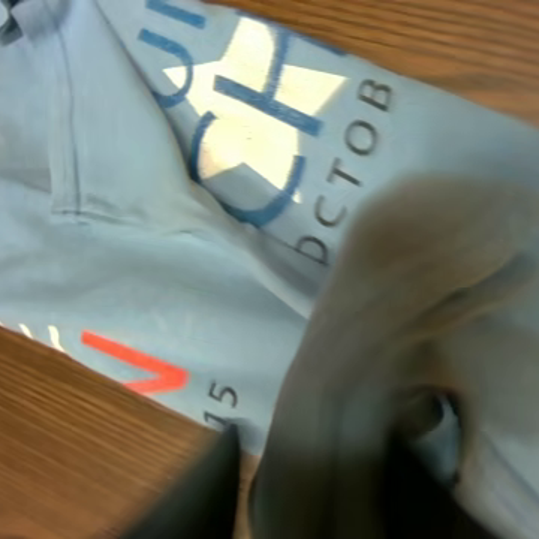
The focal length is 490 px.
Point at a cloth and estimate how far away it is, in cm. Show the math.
Pixel: (110, 172)
Opposite edges: (249, 448), (398, 75)
Size in pixels = √((398 - 249)² + (448 - 75)²) = 402 px
True size ≈ 18.0 cm
Depth = focal length · true size / size in pixels = 490 · 18.0 / 402 = 21.9 cm
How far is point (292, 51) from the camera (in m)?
0.217
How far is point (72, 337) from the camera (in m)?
0.231
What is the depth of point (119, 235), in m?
0.227
